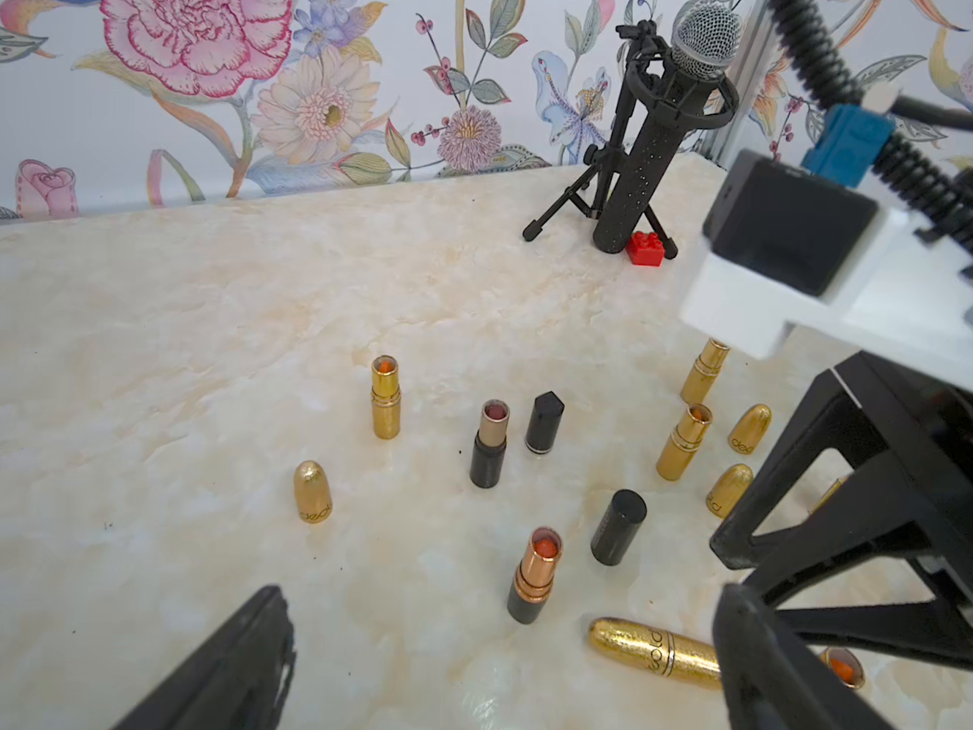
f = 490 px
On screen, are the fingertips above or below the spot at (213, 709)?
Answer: above
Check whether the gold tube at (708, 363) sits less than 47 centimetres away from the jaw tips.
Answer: yes
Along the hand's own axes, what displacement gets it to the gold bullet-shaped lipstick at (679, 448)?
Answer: 11.7 centimetres right / 12.4 centimetres down / 19.9 centimetres forward
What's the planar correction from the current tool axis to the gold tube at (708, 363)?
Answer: 15.7 centimetres right / 10.1 centimetres down
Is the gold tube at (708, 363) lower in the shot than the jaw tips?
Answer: no
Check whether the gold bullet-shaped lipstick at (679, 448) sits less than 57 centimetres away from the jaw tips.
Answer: yes
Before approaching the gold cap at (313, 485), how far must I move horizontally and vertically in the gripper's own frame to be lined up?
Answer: 10.6 centimetres left / 10.5 centimetres down
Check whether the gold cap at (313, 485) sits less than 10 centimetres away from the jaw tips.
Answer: no
